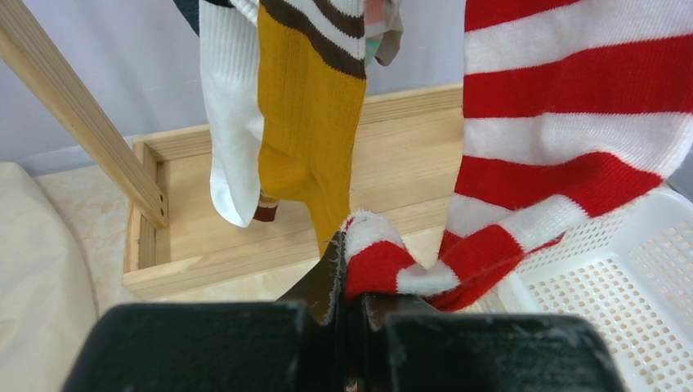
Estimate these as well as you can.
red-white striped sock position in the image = x=564, y=122
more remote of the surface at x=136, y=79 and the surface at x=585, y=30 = The surface at x=136, y=79.
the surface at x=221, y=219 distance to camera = 48.7 cm.
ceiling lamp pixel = No ceiling lamp visible.
